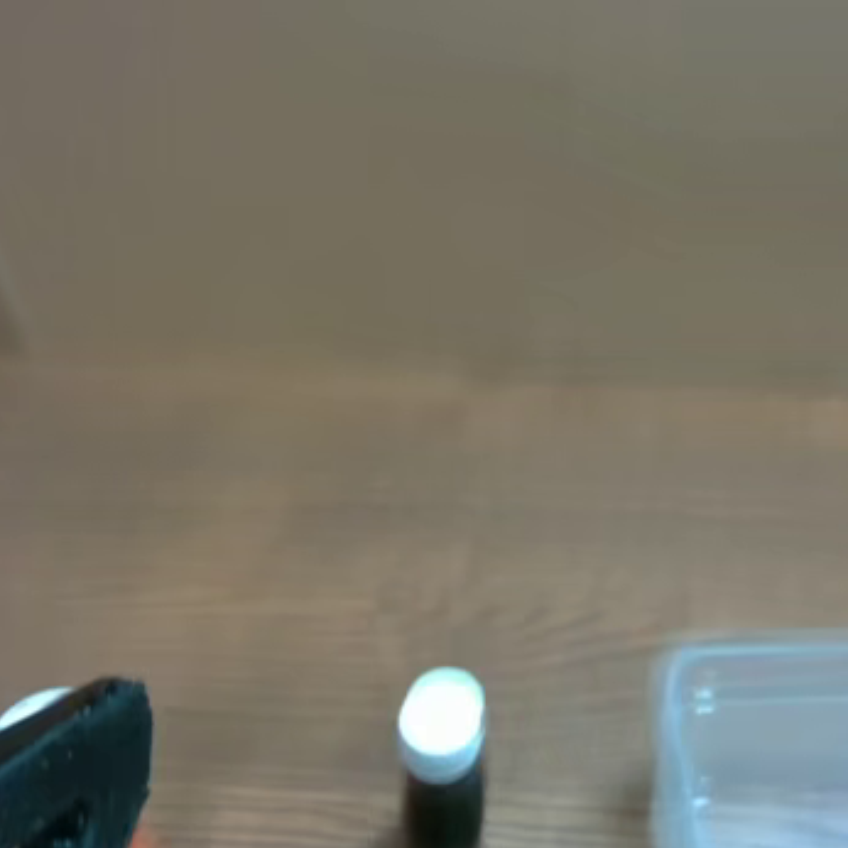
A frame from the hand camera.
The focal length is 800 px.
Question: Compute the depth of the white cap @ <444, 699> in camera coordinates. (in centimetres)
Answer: 29.5 cm or so.

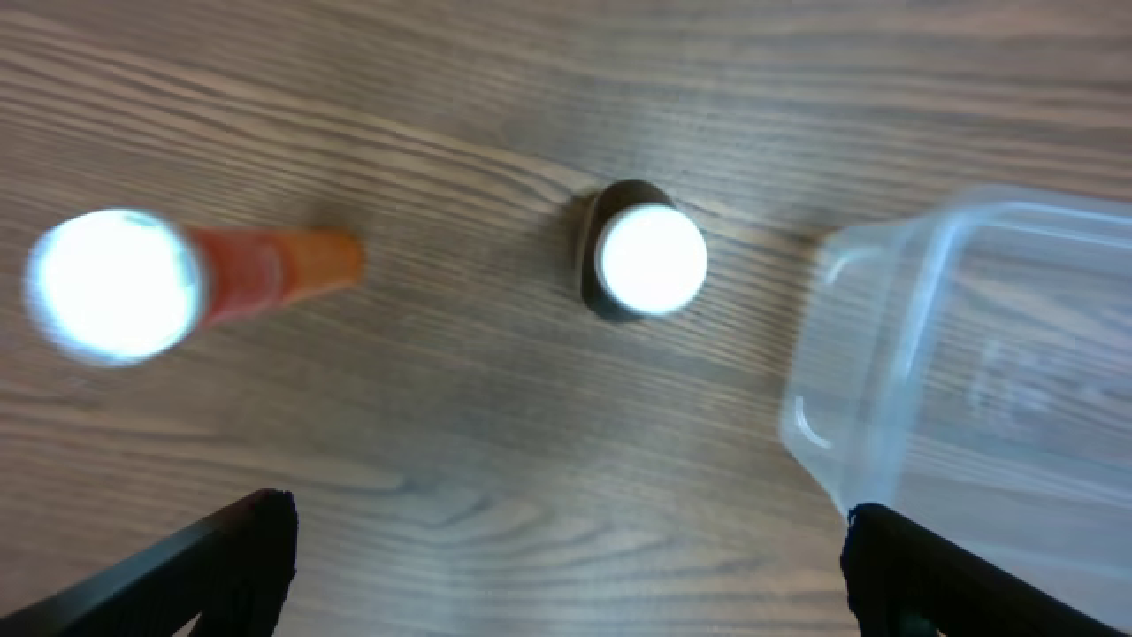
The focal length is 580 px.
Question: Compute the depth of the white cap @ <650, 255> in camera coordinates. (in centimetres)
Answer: 15.6 cm or so.

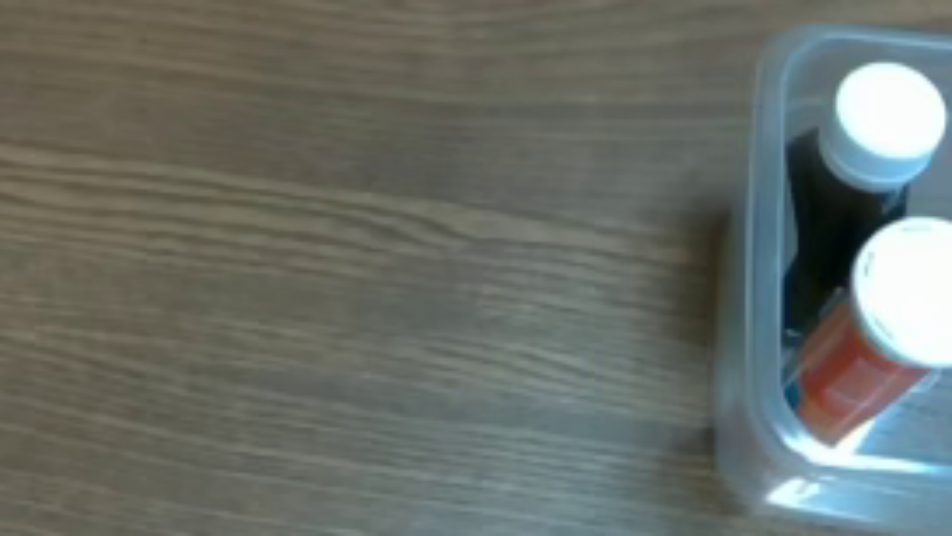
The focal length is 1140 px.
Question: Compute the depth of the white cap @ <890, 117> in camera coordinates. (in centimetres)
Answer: 29.8 cm or so.

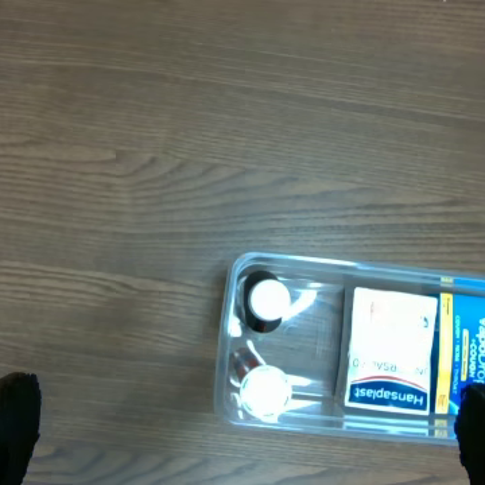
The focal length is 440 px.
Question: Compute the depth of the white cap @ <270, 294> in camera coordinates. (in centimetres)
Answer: 31.9 cm or so.

